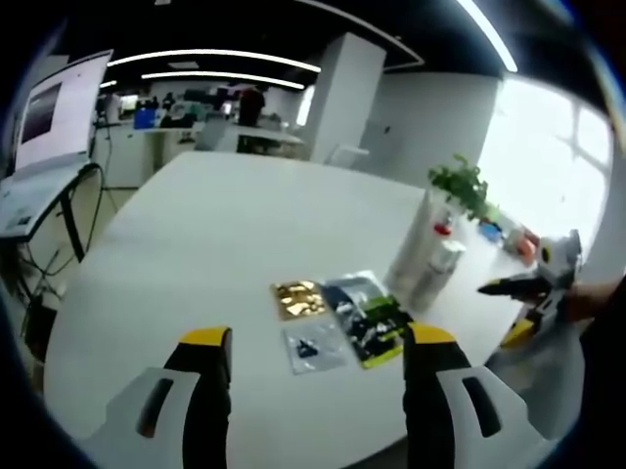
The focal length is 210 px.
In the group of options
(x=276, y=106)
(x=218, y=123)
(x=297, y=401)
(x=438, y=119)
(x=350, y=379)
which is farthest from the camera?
(x=276, y=106)

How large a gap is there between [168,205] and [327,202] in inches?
18.05

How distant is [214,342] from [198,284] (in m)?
0.21

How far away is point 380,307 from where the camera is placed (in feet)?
0.98

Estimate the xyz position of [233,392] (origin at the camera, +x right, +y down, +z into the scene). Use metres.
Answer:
(-0.082, 0.154, 0.146)

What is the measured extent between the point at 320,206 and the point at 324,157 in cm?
255.0

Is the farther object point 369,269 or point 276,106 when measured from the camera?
point 276,106

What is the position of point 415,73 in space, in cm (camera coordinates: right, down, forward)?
(163.2, -268.7, 242.9)

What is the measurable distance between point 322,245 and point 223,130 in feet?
6.18

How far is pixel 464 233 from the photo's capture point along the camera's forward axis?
0.84 m

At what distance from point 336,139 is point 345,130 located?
19.8 cm

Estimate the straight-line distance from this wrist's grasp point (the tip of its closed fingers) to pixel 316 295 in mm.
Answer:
178

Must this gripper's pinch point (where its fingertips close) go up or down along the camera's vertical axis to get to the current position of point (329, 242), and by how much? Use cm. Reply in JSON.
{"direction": "up", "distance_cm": 3.2}

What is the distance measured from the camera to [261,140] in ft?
9.98

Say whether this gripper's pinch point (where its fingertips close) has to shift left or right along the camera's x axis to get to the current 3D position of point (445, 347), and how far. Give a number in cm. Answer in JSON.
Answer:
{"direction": "right", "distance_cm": 6.0}

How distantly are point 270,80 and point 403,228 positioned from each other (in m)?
5.33

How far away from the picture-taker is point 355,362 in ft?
0.70

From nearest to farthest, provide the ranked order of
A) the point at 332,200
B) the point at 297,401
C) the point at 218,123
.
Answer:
the point at 297,401, the point at 332,200, the point at 218,123

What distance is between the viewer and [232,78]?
3.66 meters

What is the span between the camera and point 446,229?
311 millimetres

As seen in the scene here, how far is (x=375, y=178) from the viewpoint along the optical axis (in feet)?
4.22

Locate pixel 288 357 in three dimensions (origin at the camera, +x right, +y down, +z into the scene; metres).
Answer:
(-0.033, 0.137, 0.201)

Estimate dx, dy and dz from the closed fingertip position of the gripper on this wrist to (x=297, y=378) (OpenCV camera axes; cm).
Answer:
(-1.9, 10.2, 5.6)

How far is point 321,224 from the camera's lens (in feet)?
1.66

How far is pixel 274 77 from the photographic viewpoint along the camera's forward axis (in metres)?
4.04

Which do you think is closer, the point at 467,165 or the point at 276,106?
the point at 467,165

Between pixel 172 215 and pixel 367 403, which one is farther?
pixel 172 215
